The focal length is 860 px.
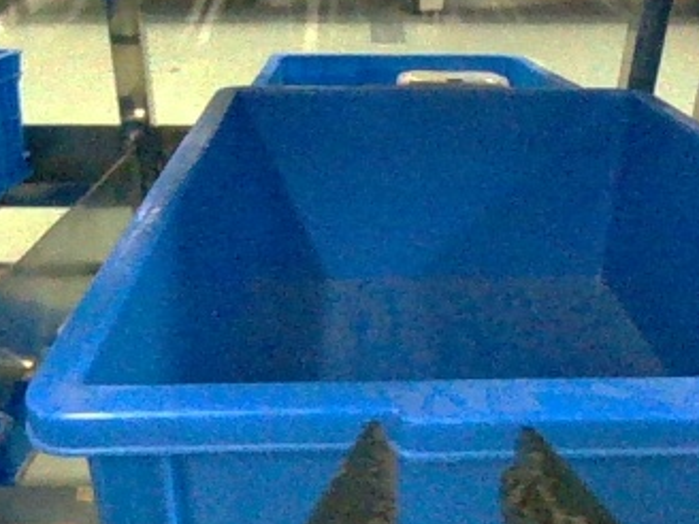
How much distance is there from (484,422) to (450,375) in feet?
1.198

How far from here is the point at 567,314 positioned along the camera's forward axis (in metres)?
0.689

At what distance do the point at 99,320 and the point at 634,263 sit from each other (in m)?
0.483

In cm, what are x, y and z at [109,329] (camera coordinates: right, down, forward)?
(-8.6, 2.4, 31.0)

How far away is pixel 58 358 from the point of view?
288 mm

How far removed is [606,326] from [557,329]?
0.129 ft

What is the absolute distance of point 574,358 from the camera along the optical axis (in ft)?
2.066

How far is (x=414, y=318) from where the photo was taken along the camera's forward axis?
689 millimetres

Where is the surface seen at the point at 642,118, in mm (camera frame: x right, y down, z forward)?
(234, -115, 671)

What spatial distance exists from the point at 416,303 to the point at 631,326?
0.173 meters

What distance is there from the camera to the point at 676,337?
23.06 inches

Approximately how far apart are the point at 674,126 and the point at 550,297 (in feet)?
0.584

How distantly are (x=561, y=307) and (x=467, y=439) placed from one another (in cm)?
46.6

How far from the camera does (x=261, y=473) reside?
0.897 feet

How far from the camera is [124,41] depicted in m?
1.036

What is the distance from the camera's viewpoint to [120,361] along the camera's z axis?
31.8cm

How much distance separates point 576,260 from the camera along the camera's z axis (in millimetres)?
744

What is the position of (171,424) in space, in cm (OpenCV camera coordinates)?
(-5.3, 4.9, 25.9)
